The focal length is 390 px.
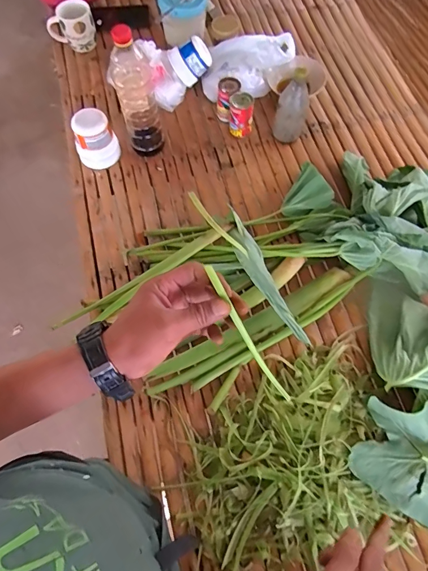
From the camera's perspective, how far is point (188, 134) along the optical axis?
36.55 inches

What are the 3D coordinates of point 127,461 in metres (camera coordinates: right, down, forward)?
(-0.145, 0.295, 0.644)

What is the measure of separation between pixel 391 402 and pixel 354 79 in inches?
31.67

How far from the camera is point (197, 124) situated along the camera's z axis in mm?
944

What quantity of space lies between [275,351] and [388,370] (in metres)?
0.192

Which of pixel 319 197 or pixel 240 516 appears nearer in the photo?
pixel 240 516

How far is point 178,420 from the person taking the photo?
26.29 inches

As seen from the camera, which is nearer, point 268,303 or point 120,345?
point 120,345

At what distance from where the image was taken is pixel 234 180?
87.2cm

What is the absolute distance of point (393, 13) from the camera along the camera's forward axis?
5.593 feet

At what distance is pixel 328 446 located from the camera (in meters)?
0.612

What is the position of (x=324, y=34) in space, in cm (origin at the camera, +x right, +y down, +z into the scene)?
(30.2, -68.3, 105.0)

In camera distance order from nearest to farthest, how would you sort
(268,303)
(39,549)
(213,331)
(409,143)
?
(39,549) → (213,331) → (268,303) → (409,143)

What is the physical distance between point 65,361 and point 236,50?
0.879m

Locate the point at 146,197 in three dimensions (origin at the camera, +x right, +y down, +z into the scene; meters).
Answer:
(-0.152, -0.199, 0.871)

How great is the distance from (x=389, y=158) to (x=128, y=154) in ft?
1.973

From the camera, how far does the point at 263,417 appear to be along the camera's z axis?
0.650 meters

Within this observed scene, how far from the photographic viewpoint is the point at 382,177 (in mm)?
847

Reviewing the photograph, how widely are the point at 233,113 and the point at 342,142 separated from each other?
260 millimetres

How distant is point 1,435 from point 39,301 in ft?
4.525

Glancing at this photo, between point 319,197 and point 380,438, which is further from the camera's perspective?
point 319,197

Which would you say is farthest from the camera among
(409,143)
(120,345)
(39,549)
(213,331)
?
(409,143)

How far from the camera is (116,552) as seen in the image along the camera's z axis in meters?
0.364
